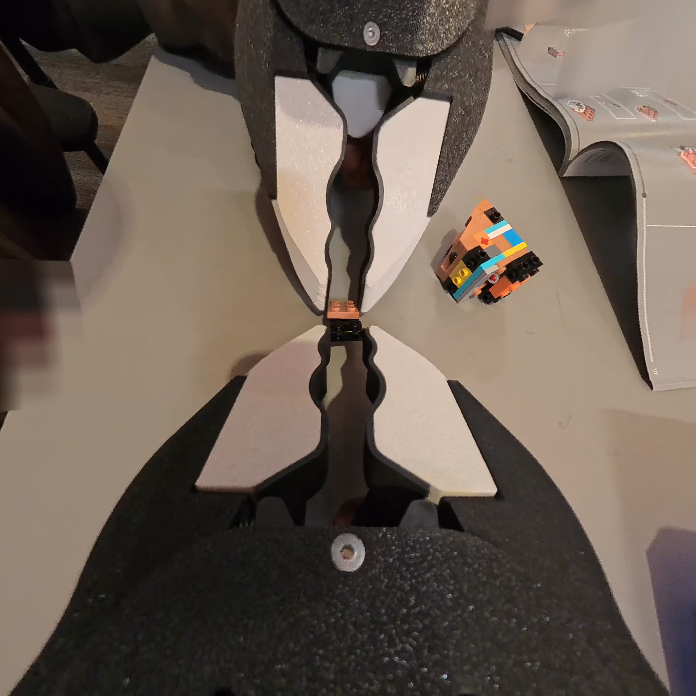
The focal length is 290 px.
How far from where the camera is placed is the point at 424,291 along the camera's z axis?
7.15 inches

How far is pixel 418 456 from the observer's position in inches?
2.79

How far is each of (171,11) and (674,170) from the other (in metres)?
0.34

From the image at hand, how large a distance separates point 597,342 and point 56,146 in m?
0.40

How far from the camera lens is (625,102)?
0.24 m

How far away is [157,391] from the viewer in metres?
0.15

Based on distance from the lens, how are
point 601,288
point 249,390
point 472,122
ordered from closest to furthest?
point 249,390, point 472,122, point 601,288

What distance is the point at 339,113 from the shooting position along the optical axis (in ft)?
0.37

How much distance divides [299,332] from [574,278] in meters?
0.19

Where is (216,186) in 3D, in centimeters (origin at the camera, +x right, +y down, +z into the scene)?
(-8.5, -10.5, 19.0)

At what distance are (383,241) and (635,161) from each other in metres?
0.18

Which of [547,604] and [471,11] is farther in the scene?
[471,11]

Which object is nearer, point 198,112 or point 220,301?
point 220,301

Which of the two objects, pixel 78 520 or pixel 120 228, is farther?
pixel 120 228

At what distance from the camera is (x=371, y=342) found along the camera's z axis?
11.6 cm

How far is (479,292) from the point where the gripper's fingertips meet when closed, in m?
0.09

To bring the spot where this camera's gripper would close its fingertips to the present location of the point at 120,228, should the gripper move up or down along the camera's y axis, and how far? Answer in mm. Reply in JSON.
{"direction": "up", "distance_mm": 63}

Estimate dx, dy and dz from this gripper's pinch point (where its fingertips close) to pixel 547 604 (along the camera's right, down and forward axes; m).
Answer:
(0.031, 0.048, -0.100)

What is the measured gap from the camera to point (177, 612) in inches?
1.69

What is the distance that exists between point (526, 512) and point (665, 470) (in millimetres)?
175

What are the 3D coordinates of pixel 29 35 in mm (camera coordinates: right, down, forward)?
(-240, -235, 220)

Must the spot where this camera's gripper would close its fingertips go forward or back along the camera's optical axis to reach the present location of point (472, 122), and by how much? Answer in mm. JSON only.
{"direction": "back", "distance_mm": 29}

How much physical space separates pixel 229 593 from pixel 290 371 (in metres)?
0.06

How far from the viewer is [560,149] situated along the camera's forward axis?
0.24m

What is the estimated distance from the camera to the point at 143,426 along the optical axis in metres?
0.14

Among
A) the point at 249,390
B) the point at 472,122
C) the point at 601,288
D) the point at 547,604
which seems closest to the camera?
the point at 547,604

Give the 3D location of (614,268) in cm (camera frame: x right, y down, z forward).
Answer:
(18.6, -5.6, 20.3)
